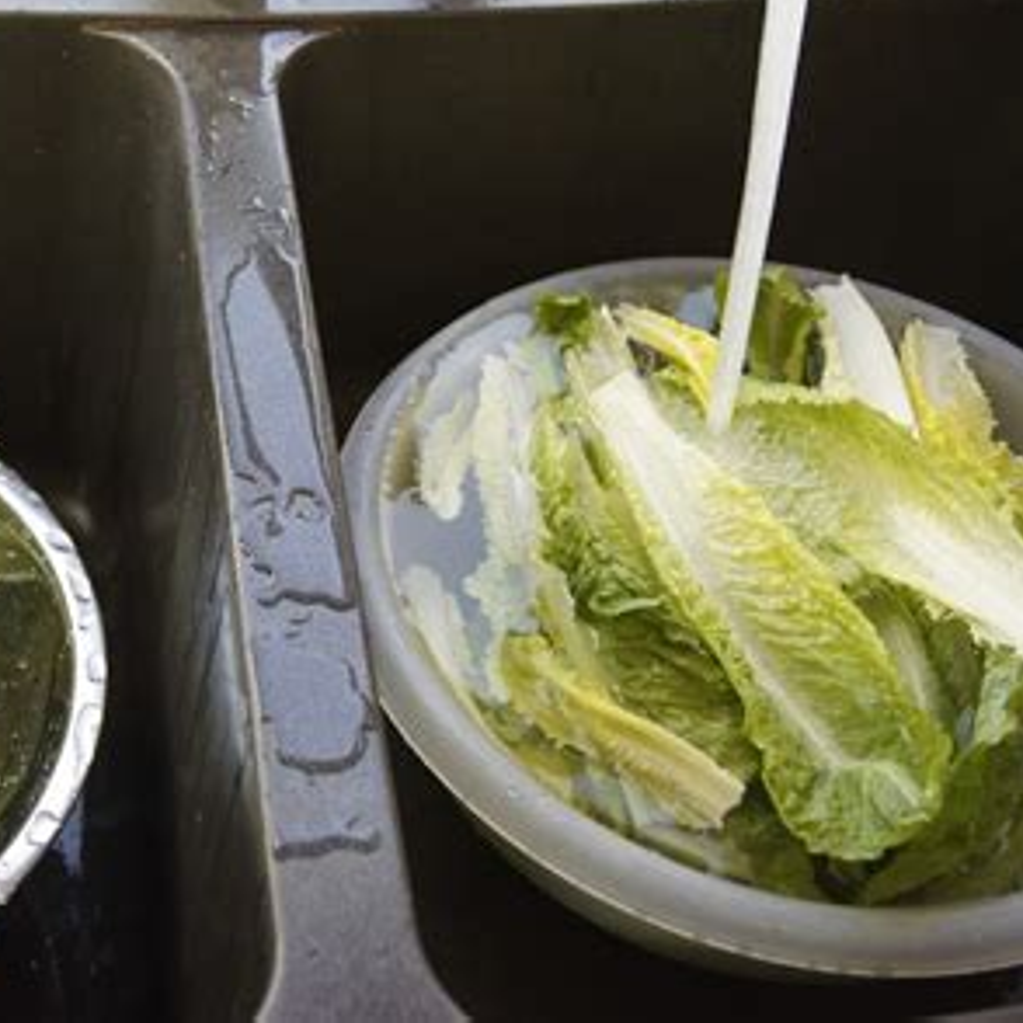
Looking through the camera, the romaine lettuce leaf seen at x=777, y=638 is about 98.1 cm away.
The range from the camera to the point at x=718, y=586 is 99.7 cm.
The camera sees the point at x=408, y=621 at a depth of 103.6 cm.
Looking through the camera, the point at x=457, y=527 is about 107.7 cm away.
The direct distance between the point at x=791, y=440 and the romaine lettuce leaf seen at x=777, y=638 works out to 9.8 cm.
